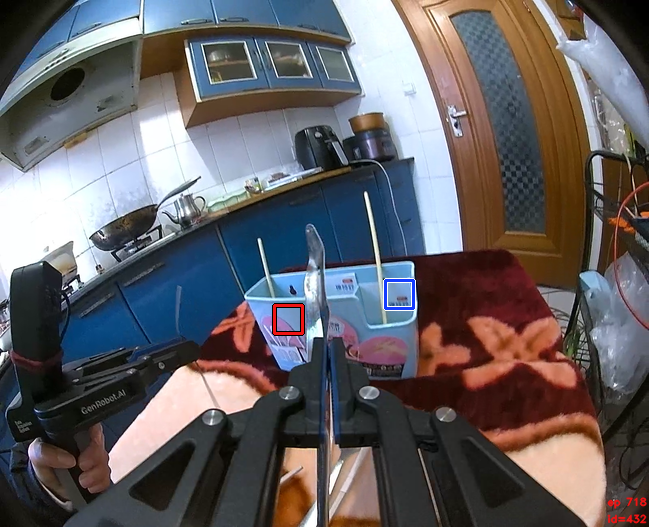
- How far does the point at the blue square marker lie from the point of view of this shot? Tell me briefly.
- Roughly 10.6 inches from the viewpoint.
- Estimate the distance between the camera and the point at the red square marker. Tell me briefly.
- Estimated at 10.5 inches.
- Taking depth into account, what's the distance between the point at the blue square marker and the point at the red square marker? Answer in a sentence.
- It's about 4.9 inches.
